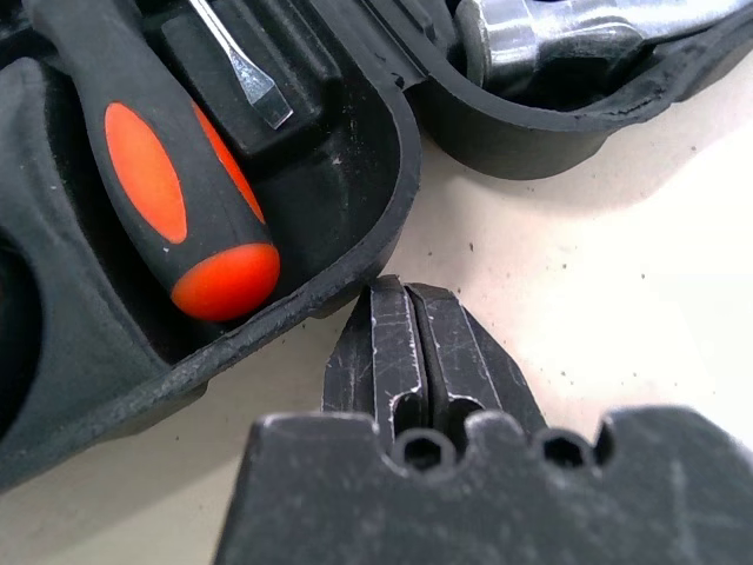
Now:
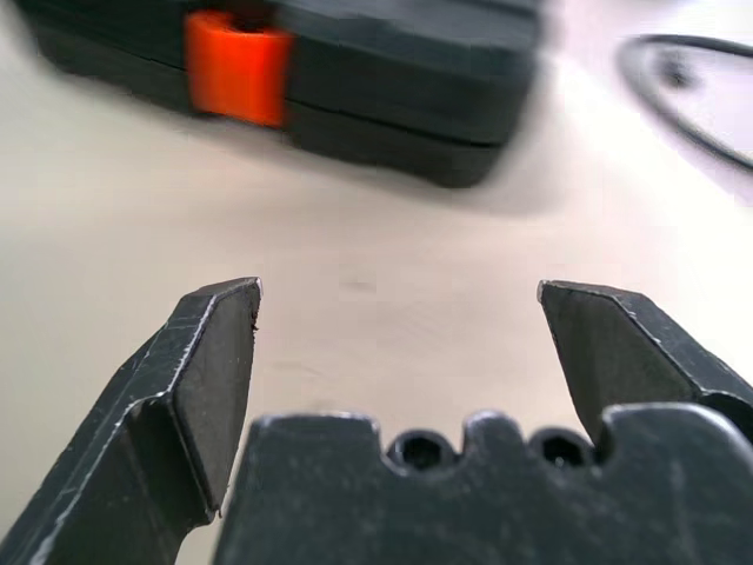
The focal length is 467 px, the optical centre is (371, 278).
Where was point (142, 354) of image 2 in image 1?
on the gripper
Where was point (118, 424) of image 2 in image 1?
on the gripper
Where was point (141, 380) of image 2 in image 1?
on the gripper
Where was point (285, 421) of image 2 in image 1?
on the gripper
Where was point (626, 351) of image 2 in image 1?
on the gripper
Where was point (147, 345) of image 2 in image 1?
on the gripper
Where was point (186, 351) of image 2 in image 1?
on the gripper
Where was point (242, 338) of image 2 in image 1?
on the gripper
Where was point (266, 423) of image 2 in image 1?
on the gripper
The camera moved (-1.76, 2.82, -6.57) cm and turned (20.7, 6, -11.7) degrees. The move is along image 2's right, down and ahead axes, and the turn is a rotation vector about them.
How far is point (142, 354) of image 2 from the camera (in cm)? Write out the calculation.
Same point in image 1: it moves with the camera, so can't triangulate
Depth ≈ 6.5 cm
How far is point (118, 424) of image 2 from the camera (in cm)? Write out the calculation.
Same point in image 1: it moves with the camera, so can't triangulate
Depth ≈ 5.5 cm
